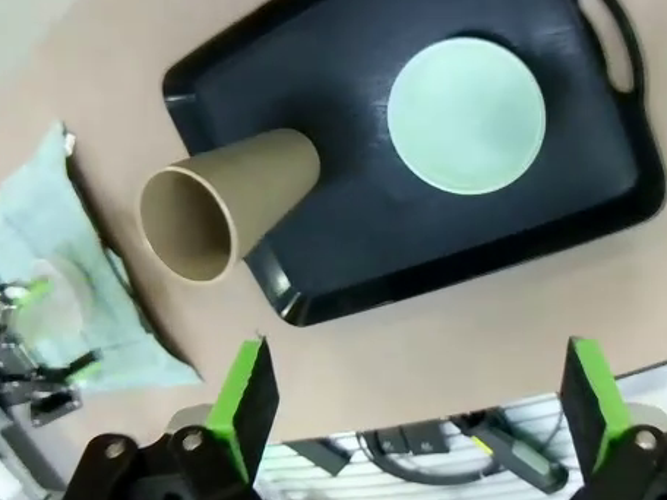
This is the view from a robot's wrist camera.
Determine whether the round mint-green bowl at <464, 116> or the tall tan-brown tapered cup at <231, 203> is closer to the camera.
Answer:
The tall tan-brown tapered cup.
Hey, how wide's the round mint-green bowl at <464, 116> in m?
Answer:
0.113 m.
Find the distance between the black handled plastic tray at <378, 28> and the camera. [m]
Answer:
0.422 m.
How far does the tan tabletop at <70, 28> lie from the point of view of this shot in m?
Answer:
0.499 m.
